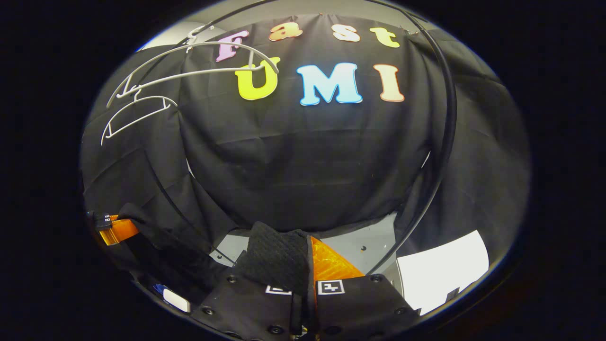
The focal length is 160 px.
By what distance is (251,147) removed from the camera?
83.3 cm

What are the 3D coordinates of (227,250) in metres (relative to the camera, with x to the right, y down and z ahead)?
(-0.670, 0.749, 1.031)

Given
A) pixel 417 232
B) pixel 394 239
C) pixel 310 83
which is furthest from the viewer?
pixel 394 239

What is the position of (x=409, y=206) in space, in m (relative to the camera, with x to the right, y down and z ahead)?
(0.818, 0.291, 0.962)

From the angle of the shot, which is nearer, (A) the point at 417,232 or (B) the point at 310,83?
(B) the point at 310,83

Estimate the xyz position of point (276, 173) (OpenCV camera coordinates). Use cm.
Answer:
(-17.2, -0.7, 90.3)

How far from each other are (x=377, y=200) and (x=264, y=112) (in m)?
1.02

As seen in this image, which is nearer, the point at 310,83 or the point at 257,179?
the point at 310,83

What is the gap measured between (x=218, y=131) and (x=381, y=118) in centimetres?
97.7

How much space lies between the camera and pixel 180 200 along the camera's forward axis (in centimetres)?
80.5

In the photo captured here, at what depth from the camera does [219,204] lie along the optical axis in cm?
107.8

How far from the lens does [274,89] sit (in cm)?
70.2

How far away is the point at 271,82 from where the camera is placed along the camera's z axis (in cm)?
68.4

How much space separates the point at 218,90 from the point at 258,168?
654 mm

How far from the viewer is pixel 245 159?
0.87 metres

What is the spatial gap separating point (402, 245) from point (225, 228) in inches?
59.80

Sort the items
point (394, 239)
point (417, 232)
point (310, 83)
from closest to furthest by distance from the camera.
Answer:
point (310, 83)
point (417, 232)
point (394, 239)

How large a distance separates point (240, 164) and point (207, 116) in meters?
0.43

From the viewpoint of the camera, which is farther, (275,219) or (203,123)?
(275,219)

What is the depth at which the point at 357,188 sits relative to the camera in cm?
95.4

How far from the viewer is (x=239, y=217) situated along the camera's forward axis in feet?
3.70

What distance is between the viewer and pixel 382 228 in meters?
1.08

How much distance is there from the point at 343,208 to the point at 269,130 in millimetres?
762
